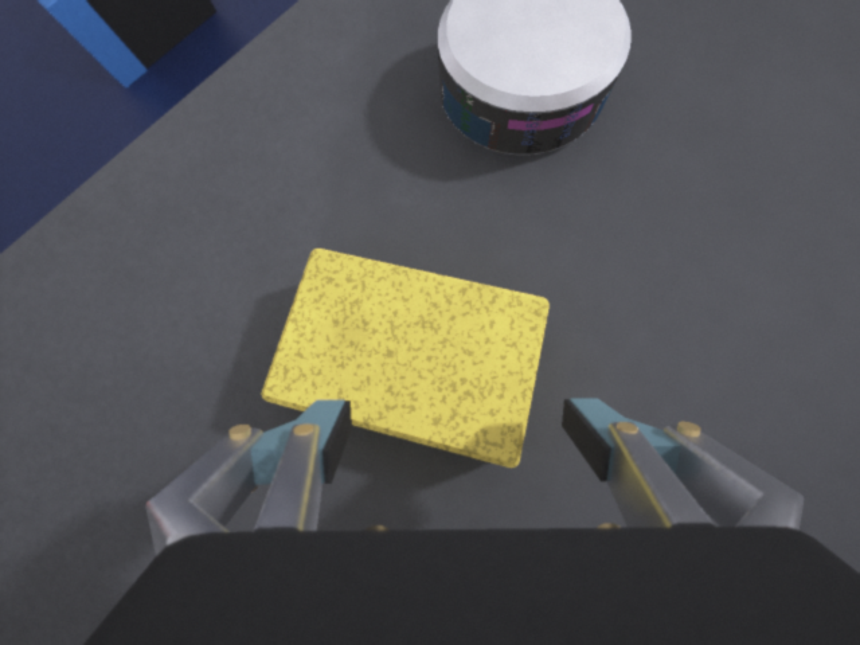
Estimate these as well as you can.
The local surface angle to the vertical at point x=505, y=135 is 0°.
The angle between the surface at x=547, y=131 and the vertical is 0°.
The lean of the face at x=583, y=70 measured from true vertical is 90°.
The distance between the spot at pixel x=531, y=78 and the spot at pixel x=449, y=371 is 13 centimeters.
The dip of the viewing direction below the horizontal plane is 76°.
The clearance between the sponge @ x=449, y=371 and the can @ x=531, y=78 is 8 centimeters.
